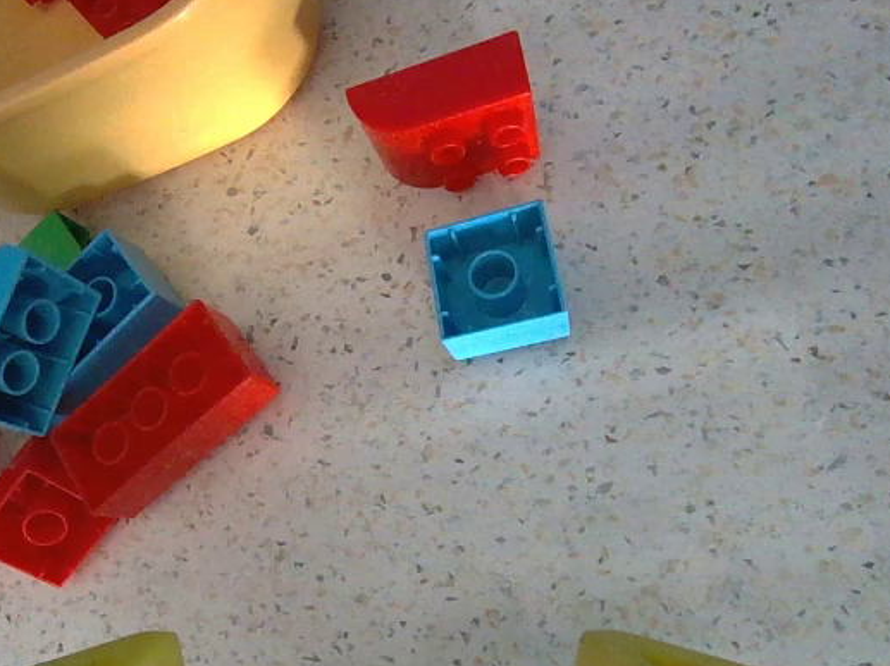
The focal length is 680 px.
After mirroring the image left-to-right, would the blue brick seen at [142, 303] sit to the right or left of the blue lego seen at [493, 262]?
right
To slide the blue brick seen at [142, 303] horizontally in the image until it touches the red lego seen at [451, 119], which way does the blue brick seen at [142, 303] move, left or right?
right
